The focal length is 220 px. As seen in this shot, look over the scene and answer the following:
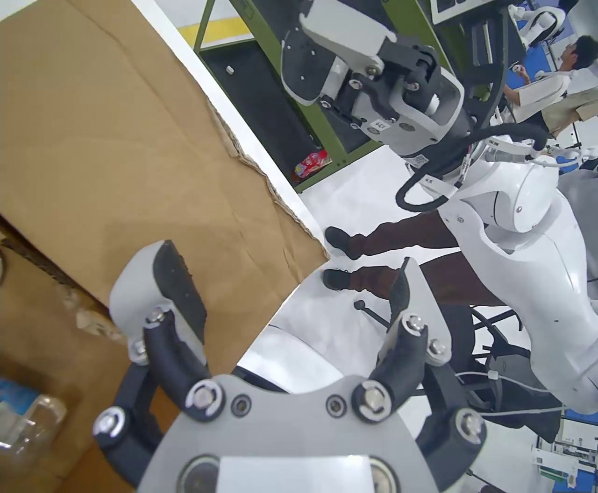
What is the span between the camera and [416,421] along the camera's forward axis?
1.316m

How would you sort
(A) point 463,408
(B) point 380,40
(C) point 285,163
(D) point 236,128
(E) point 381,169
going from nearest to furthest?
(A) point 463,408 → (B) point 380,40 → (D) point 236,128 → (C) point 285,163 → (E) point 381,169

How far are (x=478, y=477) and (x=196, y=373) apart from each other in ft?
9.226

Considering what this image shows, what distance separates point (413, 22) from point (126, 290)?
64.8 cm

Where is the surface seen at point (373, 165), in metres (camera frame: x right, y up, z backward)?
(0.580, 0.586, -1.551)

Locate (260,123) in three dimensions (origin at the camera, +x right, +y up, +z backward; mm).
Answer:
(-129, 538, -936)

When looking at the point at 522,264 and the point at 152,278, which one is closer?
the point at 152,278

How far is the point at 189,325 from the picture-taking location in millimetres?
88

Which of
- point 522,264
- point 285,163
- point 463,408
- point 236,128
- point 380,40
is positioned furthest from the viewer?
point 285,163

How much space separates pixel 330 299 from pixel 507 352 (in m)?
1.012

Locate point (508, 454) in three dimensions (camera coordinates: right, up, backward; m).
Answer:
(1.960, -1.860, -1.719)

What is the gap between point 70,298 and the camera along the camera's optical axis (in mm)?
120

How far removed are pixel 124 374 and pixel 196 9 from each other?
5.037 ft

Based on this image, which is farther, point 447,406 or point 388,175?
point 388,175

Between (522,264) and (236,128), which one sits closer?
(522,264)

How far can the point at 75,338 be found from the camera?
21.1cm

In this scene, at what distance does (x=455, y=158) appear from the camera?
0.174m

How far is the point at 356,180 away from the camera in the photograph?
1.434m

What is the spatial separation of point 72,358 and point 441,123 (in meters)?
0.385

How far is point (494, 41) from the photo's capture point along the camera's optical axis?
0.486ft

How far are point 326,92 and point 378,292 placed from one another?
101.8 centimetres

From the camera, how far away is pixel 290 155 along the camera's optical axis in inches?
39.40

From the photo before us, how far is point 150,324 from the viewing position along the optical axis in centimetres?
7.5
